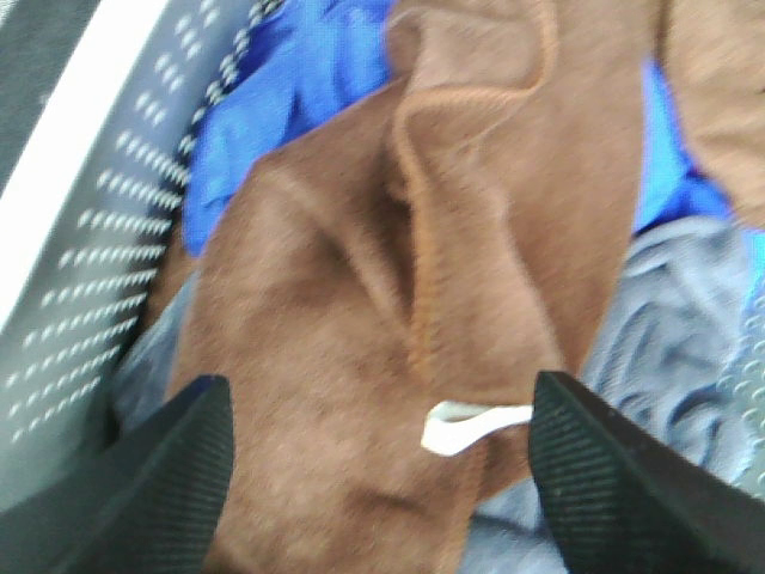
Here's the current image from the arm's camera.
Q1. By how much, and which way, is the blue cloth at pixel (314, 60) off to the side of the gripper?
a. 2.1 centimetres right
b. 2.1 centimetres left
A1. b. 2.1 centimetres left

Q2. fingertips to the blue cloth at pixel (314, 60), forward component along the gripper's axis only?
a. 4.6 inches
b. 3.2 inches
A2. a. 4.6 inches

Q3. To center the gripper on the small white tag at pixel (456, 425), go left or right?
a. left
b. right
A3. b. right

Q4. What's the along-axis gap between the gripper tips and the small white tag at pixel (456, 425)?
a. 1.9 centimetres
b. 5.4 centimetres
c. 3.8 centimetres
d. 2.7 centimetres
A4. c. 3.8 centimetres

